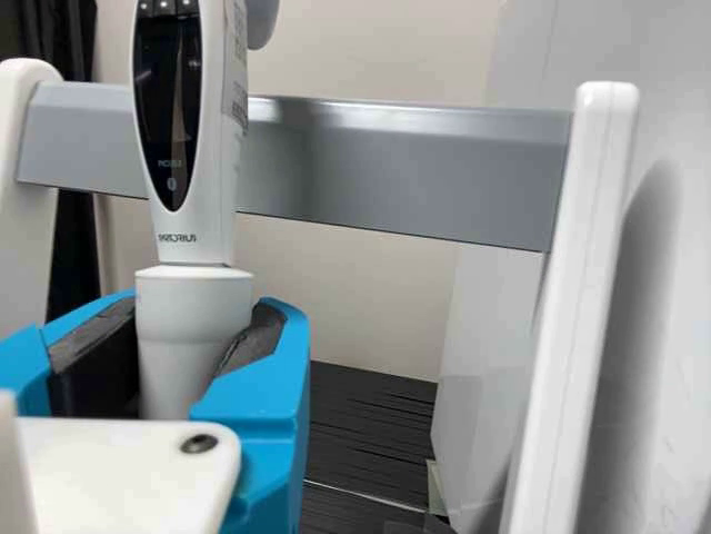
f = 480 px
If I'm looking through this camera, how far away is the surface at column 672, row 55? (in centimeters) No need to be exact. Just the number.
18

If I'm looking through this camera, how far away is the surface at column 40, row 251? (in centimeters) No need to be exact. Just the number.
26

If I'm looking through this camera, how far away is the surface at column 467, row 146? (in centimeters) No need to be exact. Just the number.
18

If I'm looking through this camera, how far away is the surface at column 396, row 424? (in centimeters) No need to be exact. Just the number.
63

